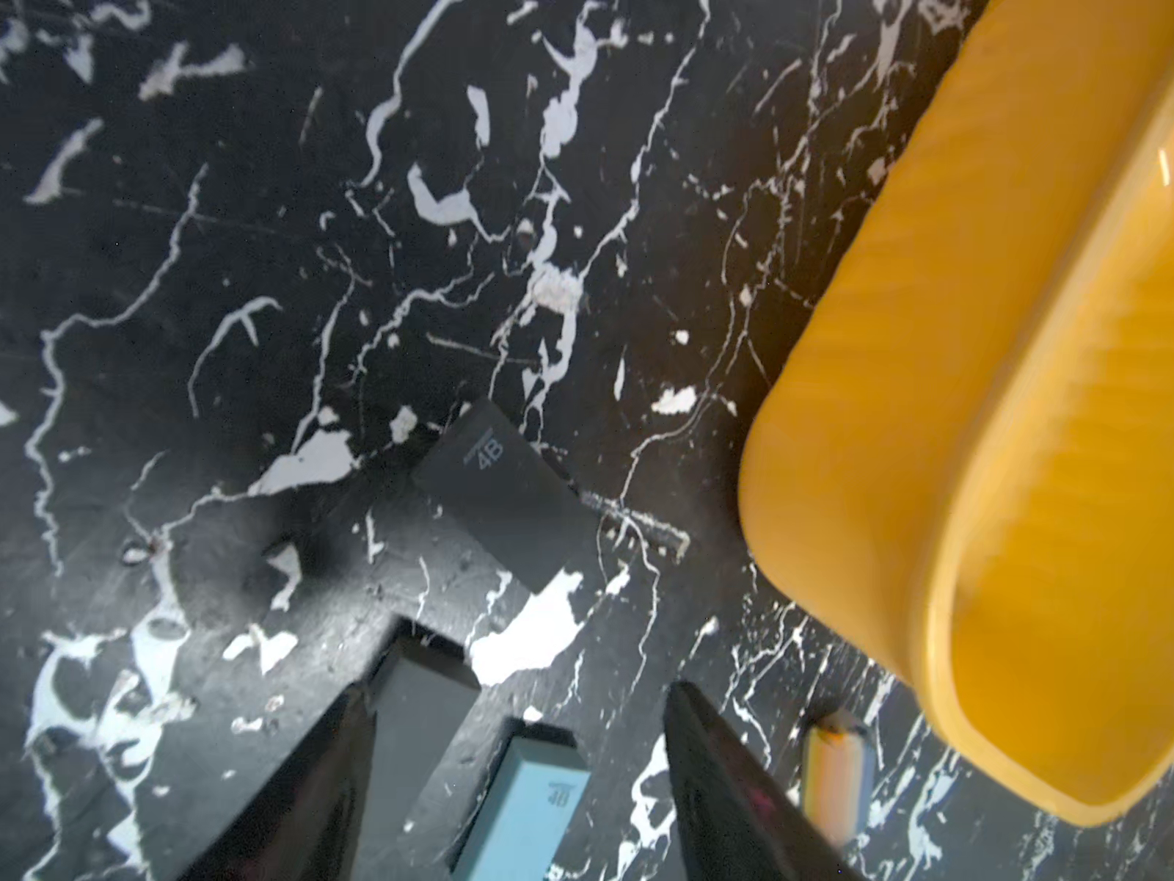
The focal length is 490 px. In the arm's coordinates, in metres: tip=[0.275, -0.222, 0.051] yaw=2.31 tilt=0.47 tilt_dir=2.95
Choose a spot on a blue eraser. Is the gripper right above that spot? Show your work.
Blue eraser: pixel (527, 801)
Where the gripper would land: (467, 603)
Offset right in the image ≈ 0.014 m
Offset up in the image ≈ -0.055 m
Image right, in the arm's axes = (cos(yaw), sin(yaw)) = (cos(2.31), sin(2.31)) = (-0.674, 0.739)
Image up, in the arm's axes = (-sin(yaw), cos(yaw)) = (-0.739, -0.674)
Move = offset right * image right + offset up * image up = 0.014 * (-0.674, 0.739) + (-0.055) * (-0.739, -0.674) = (0.031, 0.047) m
Target = tip + move = (0.275, -0.222) + (0.031, 0.047) = (0.306, -0.175) m
Length of the move = sqrt(0.031^2 + 0.047^2) = 0.056 m
Lined up (within 0.02 m)? 0.056 >= 0.02, so no
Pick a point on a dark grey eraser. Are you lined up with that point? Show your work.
Dark grey eraser: pixel (420, 709)
Where the gripper would land: (467, 603)
Offset right in the image ≈ -0.015 m
Offset up in the image ≈ -0.019 m
Image right, in the arm's axes = (cos(yaw), sin(yaw)) = (cos(2.31), sin(2.31)) = (-0.674, 0.739)
Image up, in the arm's axes = (-sin(yaw), cos(yaw)) = (-0.739, -0.674)
Move = offset right * image right + offset up * image up = -0.015 * (-0.674, 0.739) + (-0.019) * (-0.739, -0.674) = (0.024, 0.002) m
Target = tip + move = (0.275, -0.222) + (0.024, 0.002) = (0.299, -0.220) m
Length of the move = sqrt(0.024^2 + 0.002^2) = 0.024 m
Lined up (within 0.02 m)? 0.024 >= 0.02, so no
